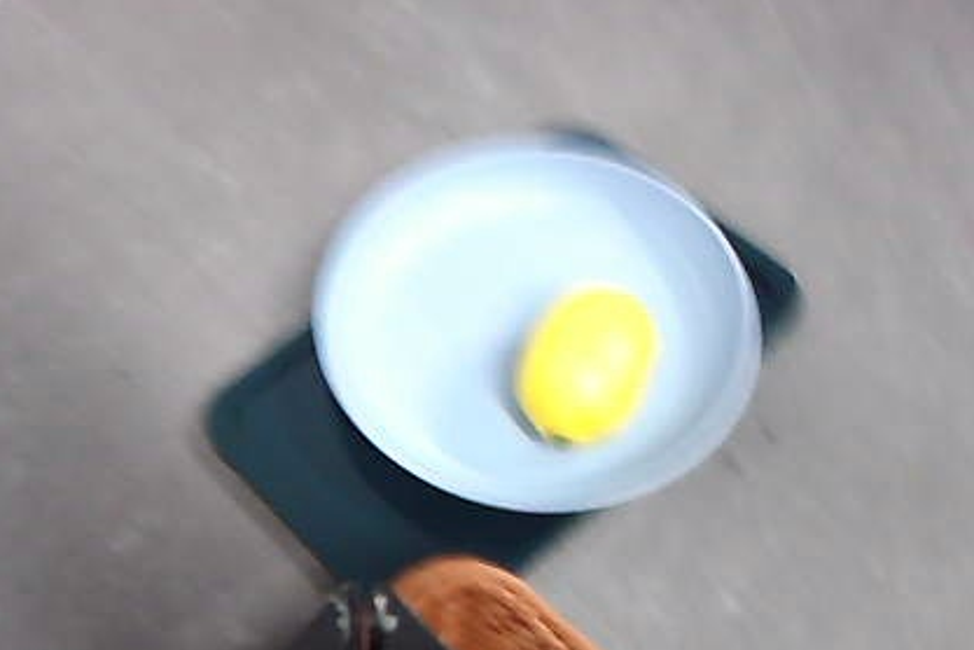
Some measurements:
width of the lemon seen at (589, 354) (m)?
My estimate is 0.056 m.

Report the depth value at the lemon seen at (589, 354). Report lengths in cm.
The camera is 46.0 cm from the lemon seen at (589, 354).

